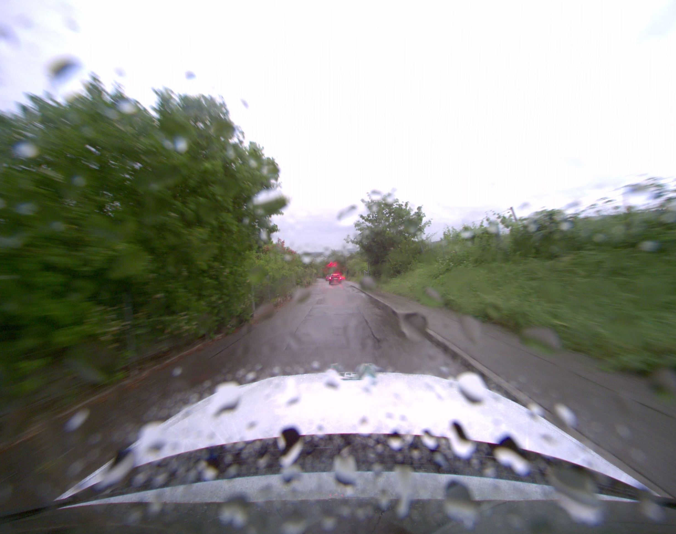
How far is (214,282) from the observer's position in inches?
218

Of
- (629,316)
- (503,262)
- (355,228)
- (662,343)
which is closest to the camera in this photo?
(662,343)

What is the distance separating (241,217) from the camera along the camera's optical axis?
6963mm

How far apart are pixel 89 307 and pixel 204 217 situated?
193 centimetres

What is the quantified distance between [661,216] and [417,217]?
1871cm

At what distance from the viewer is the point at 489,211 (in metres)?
12.3

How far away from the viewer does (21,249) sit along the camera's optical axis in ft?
8.18

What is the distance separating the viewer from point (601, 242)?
6.02 meters

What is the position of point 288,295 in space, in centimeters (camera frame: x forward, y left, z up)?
(1503, 272, -157)

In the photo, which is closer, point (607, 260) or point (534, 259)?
point (607, 260)

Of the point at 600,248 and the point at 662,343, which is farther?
the point at 600,248

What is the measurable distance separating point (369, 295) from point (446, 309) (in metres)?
8.68

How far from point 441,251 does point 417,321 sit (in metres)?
11.8

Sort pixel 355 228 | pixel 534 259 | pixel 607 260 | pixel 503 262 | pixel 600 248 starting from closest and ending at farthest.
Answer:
1. pixel 607 260
2. pixel 600 248
3. pixel 534 259
4. pixel 503 262
5. pixel 355 228

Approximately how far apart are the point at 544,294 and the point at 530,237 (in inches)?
121

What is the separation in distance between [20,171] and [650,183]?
29.8 ft

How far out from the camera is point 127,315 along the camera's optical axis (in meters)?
3.85

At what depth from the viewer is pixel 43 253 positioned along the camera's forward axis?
103 inches

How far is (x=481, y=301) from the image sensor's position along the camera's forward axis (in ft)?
22.5

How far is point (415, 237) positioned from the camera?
23.6 metres

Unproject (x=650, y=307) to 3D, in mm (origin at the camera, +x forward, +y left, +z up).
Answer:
(3803, -4650, -600)

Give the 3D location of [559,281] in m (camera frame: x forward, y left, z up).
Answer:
(5.69, -4.87, -0.31)

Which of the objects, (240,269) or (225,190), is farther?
(240,269)
